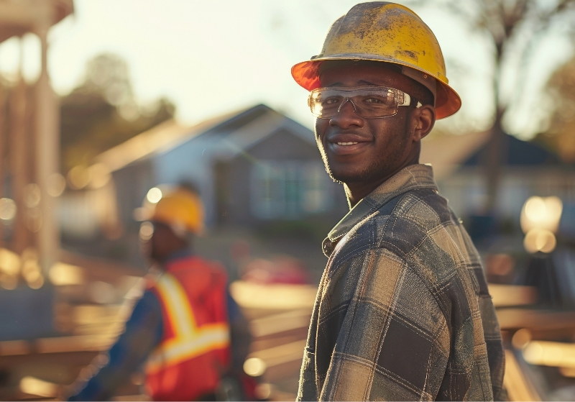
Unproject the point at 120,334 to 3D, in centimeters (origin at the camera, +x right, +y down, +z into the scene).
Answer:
(-89, 71, 382)

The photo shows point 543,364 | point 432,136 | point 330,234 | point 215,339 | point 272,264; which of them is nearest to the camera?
point 330,234

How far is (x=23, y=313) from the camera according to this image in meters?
8.92

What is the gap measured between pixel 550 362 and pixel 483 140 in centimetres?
3566

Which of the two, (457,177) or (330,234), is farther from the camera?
(457,177)

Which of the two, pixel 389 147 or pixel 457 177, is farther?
pixel 457 177

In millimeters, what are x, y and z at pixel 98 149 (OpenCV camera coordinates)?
(-19608, -5283, 74125)

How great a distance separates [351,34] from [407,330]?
983mm

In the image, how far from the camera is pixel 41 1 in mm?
9102

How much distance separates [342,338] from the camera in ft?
5.84

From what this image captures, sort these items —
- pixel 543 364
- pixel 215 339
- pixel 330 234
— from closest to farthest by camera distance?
1. pixel 330 234
2. pixel 215 339
3. pixel 543 364

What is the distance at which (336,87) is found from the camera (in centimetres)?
223

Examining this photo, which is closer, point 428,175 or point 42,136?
point 428,175

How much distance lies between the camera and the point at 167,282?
3.96 meters

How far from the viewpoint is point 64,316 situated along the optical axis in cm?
1232

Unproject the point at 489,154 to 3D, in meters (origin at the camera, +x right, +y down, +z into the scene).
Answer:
(7.75, -1.76, 27.42)

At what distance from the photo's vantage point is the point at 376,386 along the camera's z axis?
68.6 inches

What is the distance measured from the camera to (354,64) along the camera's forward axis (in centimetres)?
223

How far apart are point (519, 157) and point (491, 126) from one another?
16.3m

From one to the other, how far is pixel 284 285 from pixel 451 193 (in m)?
26.5

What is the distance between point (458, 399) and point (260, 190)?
32.4 metres

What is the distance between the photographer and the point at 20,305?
29.3ft

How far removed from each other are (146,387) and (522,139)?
42013 millimetres
